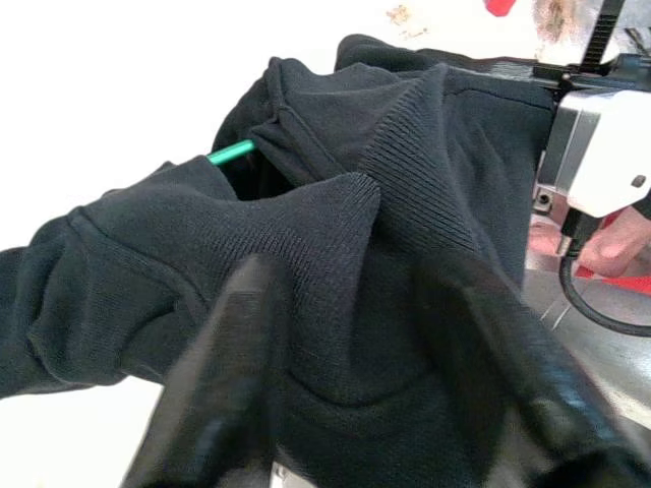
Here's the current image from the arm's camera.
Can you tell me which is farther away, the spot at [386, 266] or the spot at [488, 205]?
the spot at [488, 205]
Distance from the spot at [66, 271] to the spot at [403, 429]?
0.119 m
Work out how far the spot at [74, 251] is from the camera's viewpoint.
0.136 m
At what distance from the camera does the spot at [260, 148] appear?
0.169 m
